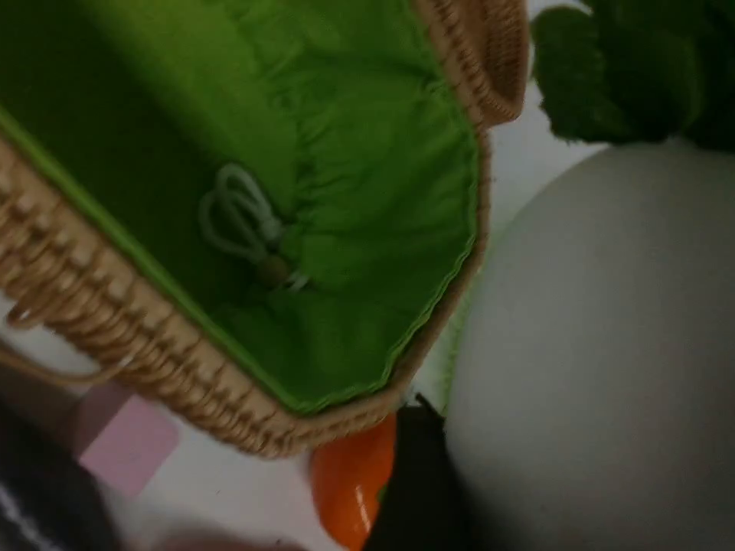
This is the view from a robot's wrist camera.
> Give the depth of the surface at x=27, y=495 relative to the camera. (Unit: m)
I'd estimate 0.264 meters.
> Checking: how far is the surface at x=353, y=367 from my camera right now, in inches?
About 11.1 inches from the camera.
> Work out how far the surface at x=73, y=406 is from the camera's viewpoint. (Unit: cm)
It's roughly 31.1 centimeters from the lens.
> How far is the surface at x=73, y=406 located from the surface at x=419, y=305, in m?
The distance is about 0.165 meters.
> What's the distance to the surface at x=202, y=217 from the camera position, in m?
About 0.330 meters from the camera.
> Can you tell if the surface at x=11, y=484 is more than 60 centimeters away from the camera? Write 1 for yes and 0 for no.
0
